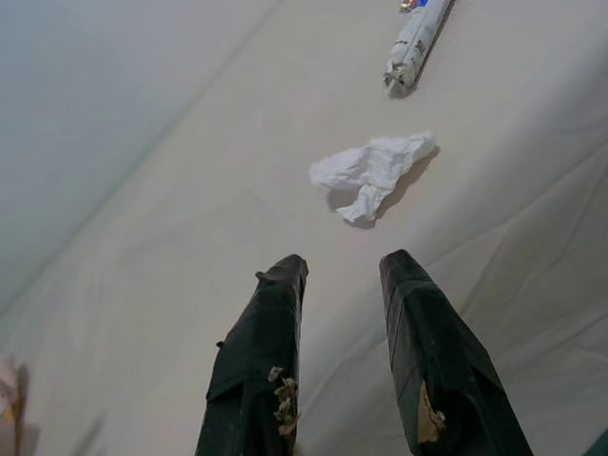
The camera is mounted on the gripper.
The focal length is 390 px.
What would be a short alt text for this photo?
Dark gripper near a crumpled white tissue
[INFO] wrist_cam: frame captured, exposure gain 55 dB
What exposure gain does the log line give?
The log line gives an exposure gain of 55 dB.
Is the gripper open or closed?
Open
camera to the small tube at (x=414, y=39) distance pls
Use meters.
0.293
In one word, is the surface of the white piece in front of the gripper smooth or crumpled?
Crumpled
